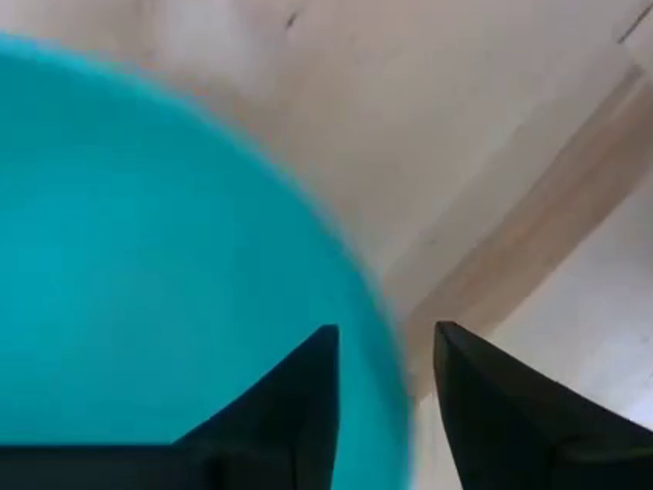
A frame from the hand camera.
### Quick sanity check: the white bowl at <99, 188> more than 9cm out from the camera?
not in the image

### What's the camera depth reading for the cyan bowl at <71, 254>? Measure in centimeters.
15.7

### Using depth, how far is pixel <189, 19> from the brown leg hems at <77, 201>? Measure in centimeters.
not visible

